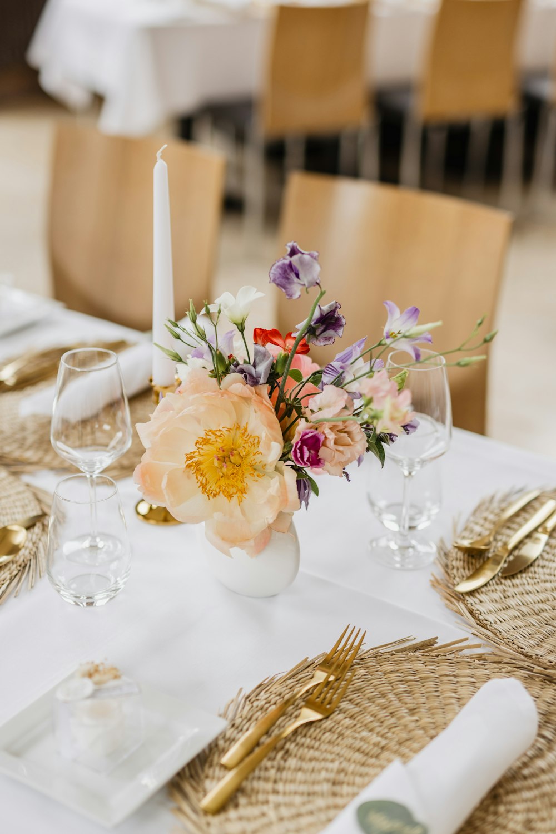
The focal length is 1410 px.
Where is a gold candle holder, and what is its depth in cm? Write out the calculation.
Pixel: (143, 504)
Edges: (153, 523), (163, 386)
Size in the image = sqrt((163 - 153)**2 + (523 - 386)**2) = 137 px
Actual size ~ 13.7 cm
Distance = focal length * actual size / size in the image = 1410 * 13.7 / 137 = 141.0 cm
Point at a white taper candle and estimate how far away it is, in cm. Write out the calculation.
Pixel: (161, 275)
Edges: (163, 145), (163, 384)
Size in the image = 384 - 145 = 239 px
Actual size ~ 22.9 cm
Distance = focal length * actual size / size in the image = 1410 * 22.9 / 239 = 135.1 cm
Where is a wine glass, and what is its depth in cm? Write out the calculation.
Pixel: (416, 453)
Edges: (401, 568), (431, 351)
Size in the image = sqrt((431 - 401)**2 + (568 - 351)**2) = 219 px
Actual size ~ 20.8 cm
Distance = focal length * actual size / size in the image = 1410 * 20.8 / 219 = 133.9 cm
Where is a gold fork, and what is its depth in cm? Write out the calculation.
Pixel: (306, 715)
Edges: (203, 809), (357, 649)
Size in the image = sqrt((357 - 203)**2 + (809 - 649)**2) = 222 px
Actual size ~ 18.2 cm
Distance = focal length * actual size / size in the image = 1410 * 18.2 / 222 = 115.6 cm
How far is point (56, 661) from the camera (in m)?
1.212
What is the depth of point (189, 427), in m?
1.163
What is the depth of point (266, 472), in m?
1.156
